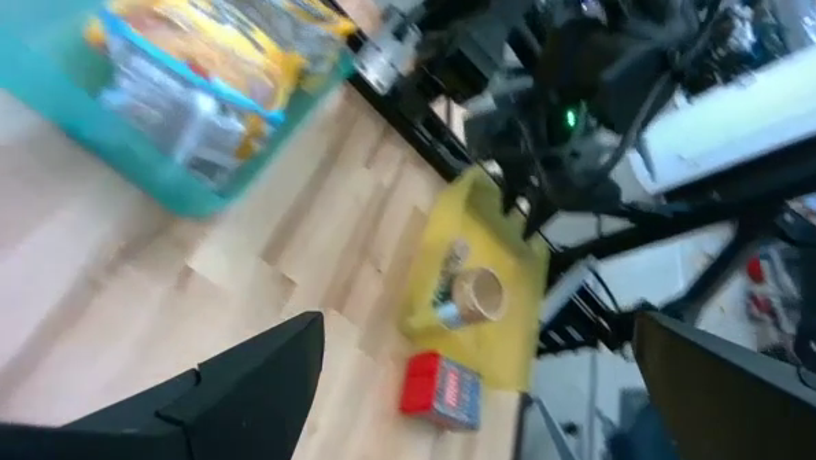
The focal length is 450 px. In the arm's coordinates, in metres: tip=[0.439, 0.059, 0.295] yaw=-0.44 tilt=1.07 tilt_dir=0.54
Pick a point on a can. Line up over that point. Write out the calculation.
Can: pixel (472, 291)
Going straight down, the gripper lands at: (140, 422)
Gap right in the picture ≈ 0.230 m
Gap up in the picture ≈ 0.133 m
Picture right, in the arm's axes = (cos(yaw), sin(yaw)) = (cos(-0.44), sin(-0.44)) = (0.905, -0.426)
Picture up, in the arm's axes = (-sin(yaw), cos(yaw)) = (0.426, 0.905)
Move = gap right * picture right + gap up * picture up = 0.230 * (0.905, -0.426) + 0.133 * (0.426, 0.905) = (0.265, 0.022) m
New position = tip + move = (0.439, 0.059) + (0.265, 0.022) = (0.704, 0.081) m
Length of the move = sqrt(0.265^2 + 0.022^2) = 0.266 m
Lined up already (within 0.02 m)? 0.266 >= 0.02, so no
